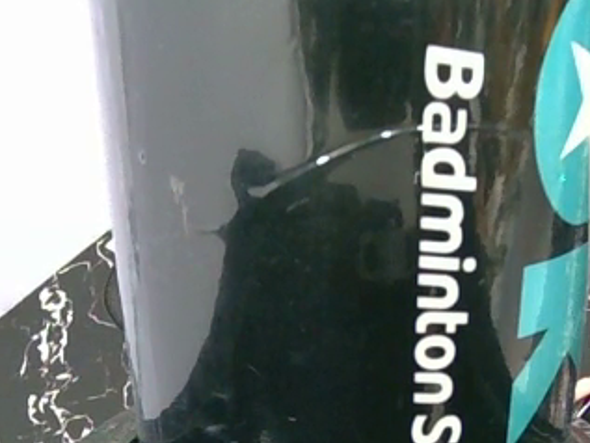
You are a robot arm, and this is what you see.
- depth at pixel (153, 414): 94 millimetres
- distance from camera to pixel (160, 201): 83 millimetres
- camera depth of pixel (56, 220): 706 millimetres
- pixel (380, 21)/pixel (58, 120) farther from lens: Pixel (58, 120)
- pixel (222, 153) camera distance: 77 millimetres
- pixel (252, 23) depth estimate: 72 millimetres
